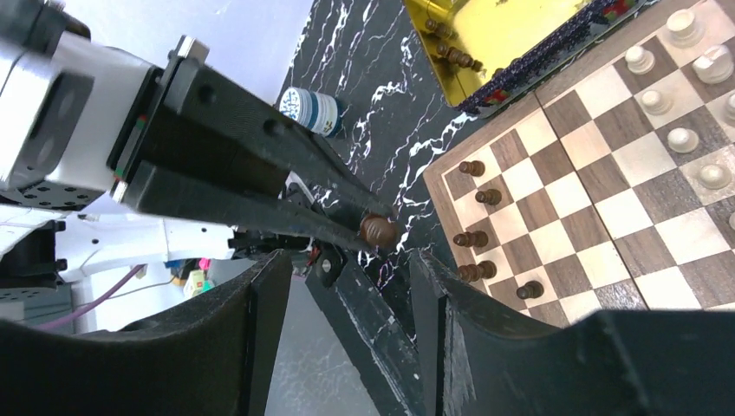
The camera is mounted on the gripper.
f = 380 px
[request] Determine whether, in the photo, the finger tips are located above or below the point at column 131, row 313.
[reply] Above
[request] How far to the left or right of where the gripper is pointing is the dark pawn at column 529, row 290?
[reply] 5.6 inches right
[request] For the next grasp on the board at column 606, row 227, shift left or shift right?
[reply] Right
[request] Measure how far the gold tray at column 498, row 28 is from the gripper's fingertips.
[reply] Roughly 13.2 inches
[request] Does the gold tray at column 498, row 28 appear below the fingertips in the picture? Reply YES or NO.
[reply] NO
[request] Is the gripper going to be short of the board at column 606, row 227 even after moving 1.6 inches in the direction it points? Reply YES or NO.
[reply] YES
